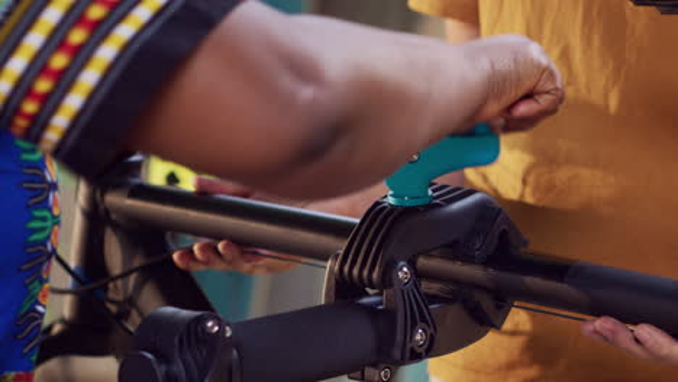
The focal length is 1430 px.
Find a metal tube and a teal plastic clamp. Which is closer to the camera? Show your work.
Metal tube: at (232, 219), depth ≈ 139.5 cm
Teal plastic clamp: at (441, 165), depth ≈ 117.7 cm
Depths: 117.7 < 139.5
Answer: teal plastic clamp
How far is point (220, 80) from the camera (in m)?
0.866
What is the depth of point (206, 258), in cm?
149.1
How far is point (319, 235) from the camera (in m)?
1.338
